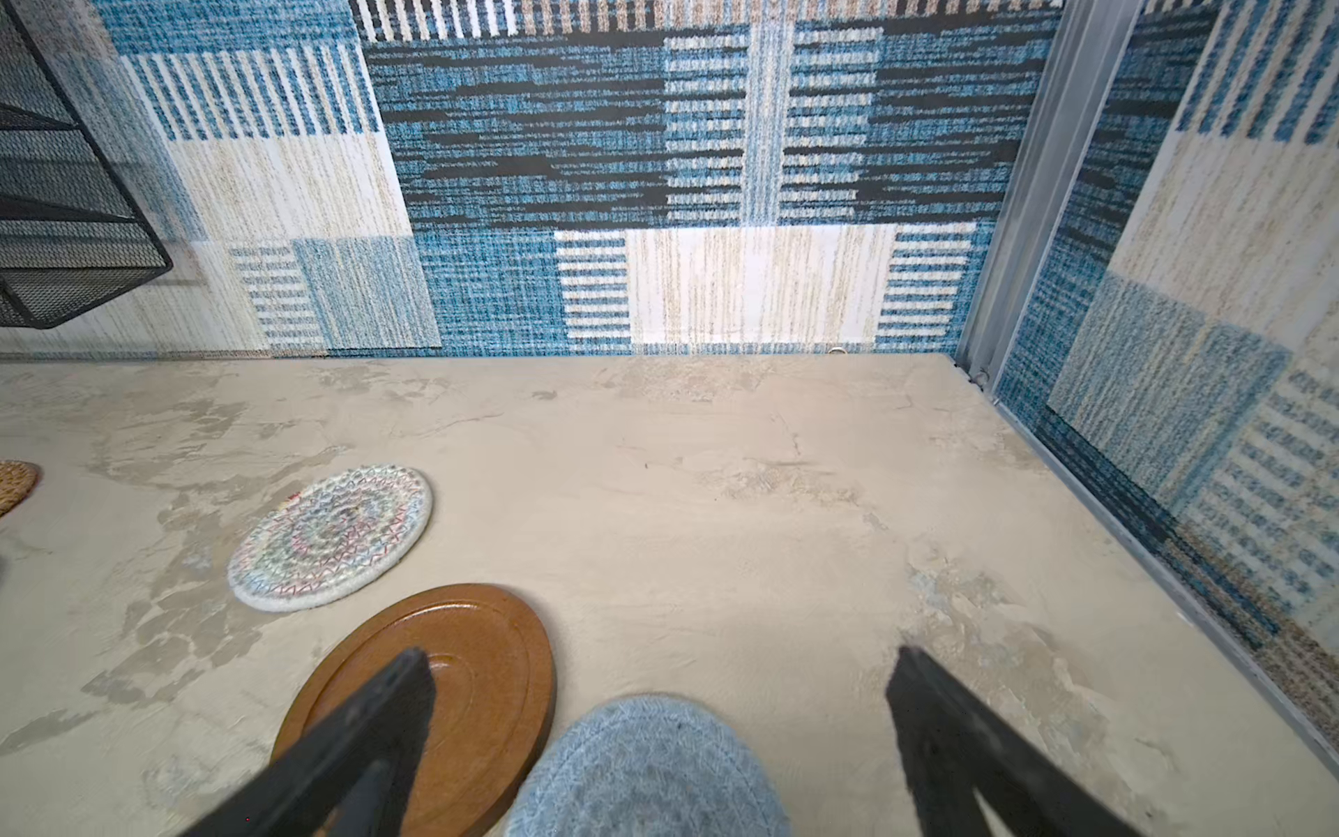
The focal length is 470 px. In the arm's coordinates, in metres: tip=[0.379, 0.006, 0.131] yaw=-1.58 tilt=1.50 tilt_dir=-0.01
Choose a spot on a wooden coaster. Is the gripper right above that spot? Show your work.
Wooden coaster: pixel (481, 635)
Going straight down, the gripper lands: below the image
Error right in the image ≈ -0.086 m
Error up in the image ≈ 0.087 m
Image right, in the arm's axes = (cos(yaw), sin(yaw)) = (cos(-1.58), sin(-1.58)) = (-0.009, -1.000)
Image up, in the arm's axes = (-sin(yaw), cos(yaw)) = (1.000, -0.009)
Move = error right × image right + error up × image up = -0.086 × (-0.009, -1.000) + 0.087 × (1.000, -0.009) = (0.088, 0.085) m
Target = tip + move = (0.379, 0.006) + (0.088, 0.085) = (0.467, 0.091) m
Length of the move = √(0.088² + 0.085²) = 0.122 m
Lined up (within 0.02 m)? 0.122 ≥ 0.02, so no
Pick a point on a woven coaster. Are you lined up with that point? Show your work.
Woven coaster: pixel (346, 527)
Going straight down, the gripper lands: below the image
Error right in the image ≈ -0.192 m
Error up in the image ≈ 0.160 m
Image right, in the arm's axes = (cos(yaw), sin(yaw)) = (cos(-1.58), sin(-1.58)) = (-0.009, -1.000)
Image up, in the arm's axes = (-sin(yaw), cos(yaw)) = (1.000, -0.009)
Move = error right × image right + error up × image up = -0.192 × (-0.009, -1.000) + 0.160 × (1.000, -0.009) = (0.162, 0.191) m
Target = tip + move = (0.379, 0.006) + (0.162, 0.191) = (0.541, 0.197) m
Length of the move = √(0.162² + 0.191²) = 0.250 m
Lined up (within 0.02 m)? 0.250 ≥ 0.02, so no
